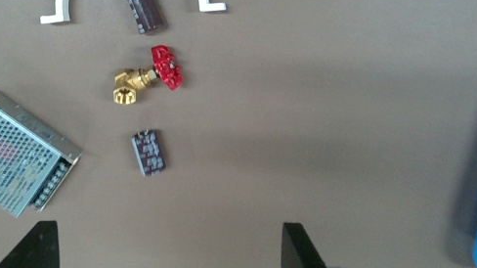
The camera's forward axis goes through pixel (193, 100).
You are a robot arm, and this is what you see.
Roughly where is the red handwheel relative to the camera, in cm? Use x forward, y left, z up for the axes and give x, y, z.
(39.4, 2.7, 3.3)
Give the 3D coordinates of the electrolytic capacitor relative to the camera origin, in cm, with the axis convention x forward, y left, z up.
(39.5, 5.5, 10.1)
